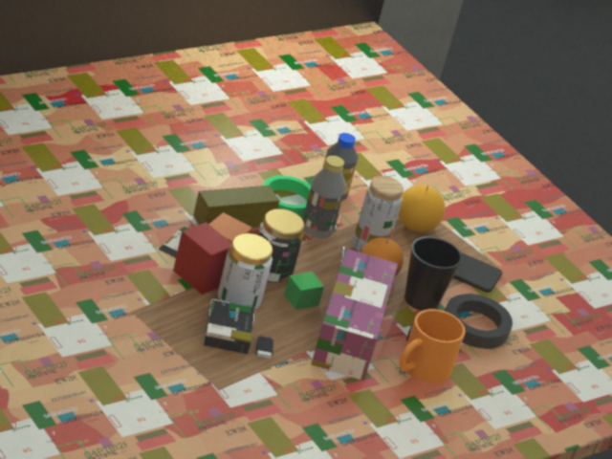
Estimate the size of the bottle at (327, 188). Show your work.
Real size ≈ 14.6 cm
Opposite edges: (315, 236), (336, 156)
Size in the image = √((336 - 315)² + (236 - 156)²) = 83 px
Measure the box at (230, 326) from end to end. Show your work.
Real size ≈ 7.0 cm
Opposite edges: (206, 322), (251, 331)
Size in the image = √((251 - 206)² + (331 - 322)²) = 46 px
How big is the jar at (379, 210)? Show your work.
Real size ≈ 10.8 cm
Opposite edges: (371, 239), (389, 177)
Size in the image = √((389 - 371)² + (239 - 177)²) = 65 px
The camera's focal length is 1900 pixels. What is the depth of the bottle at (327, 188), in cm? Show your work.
Depth = focal length × real size / size in the image = 1900 × 14.6 / 83 = 334.2 cm
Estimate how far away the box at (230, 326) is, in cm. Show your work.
Depth = focal length × real size / size in the image = 1900 × 7.0 / 46 = 289.1 cm
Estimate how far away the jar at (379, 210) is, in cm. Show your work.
Depth = focal length × real size / size in the image = 1900 × 10.8 / 65 = 315.7 cm
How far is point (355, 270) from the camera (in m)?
2.991
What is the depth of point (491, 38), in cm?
566.4
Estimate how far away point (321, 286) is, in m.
3.010
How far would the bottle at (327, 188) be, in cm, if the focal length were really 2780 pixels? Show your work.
Depth = focal length × real size / size in the image = 2780 × 14.6 / 83 = 489.0 cm
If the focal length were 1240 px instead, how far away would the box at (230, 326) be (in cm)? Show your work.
Depth = focal length × real size / size in the image = 1240 × 7.0 / 46 = 188.7 cm
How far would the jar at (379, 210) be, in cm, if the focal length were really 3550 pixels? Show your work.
Depth = focal length × real size / size in the image = 3550 × 10.8 / 65 = 589.8 cm
